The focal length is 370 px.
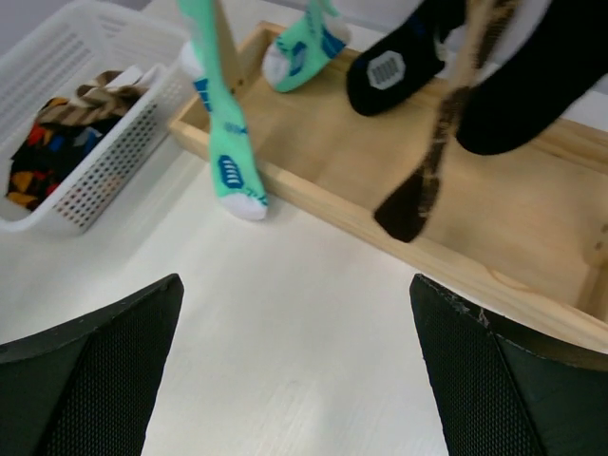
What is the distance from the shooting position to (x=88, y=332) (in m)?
0.086

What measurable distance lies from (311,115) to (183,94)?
0.184 m

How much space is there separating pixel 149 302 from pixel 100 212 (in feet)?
1.514

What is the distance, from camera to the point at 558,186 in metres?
0.448

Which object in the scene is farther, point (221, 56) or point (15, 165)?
point (15, 165)

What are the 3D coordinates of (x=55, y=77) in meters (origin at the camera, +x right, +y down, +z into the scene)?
(-0.394, -0.244, 0.583)

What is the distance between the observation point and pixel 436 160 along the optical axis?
0.181 m

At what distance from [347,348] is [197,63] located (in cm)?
35.2

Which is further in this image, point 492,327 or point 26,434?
point 492,327

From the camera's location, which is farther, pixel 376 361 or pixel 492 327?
pixel 376 361

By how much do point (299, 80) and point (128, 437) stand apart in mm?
523

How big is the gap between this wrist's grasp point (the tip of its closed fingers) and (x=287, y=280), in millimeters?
298

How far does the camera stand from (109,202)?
522mm

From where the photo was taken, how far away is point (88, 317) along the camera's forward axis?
9.7 centimetres

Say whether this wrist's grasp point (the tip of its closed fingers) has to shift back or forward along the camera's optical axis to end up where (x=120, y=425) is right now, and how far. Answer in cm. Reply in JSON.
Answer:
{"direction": "back", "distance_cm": 5.1}

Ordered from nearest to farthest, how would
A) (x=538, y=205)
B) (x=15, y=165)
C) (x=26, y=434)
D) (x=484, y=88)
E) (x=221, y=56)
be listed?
(x=26, y=434) < (x=484, y=88) < (x=538, y=205) < (x=221, y=56) < (x=15, y=165)

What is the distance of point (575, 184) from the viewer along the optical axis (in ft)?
1.464

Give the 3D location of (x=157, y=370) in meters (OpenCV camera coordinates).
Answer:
(-0.049, 0.047, 0.123)

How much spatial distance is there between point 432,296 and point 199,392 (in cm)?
35.1

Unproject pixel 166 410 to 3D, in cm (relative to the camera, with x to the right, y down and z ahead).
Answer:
(-14.7, 19.3, 39.6)

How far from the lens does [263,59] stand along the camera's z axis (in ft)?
1.966

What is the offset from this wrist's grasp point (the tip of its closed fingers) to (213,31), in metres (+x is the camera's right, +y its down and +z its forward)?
(-0.078, -0.200, 0.184)

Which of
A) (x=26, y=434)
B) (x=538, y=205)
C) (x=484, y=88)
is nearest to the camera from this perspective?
(x=26, y=434)

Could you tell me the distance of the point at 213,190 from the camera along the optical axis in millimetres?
515

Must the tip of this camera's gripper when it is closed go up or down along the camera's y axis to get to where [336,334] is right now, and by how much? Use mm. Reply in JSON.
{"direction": "down", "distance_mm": 94}

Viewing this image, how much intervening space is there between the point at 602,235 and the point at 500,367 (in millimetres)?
417

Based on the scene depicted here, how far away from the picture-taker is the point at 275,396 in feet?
1.279
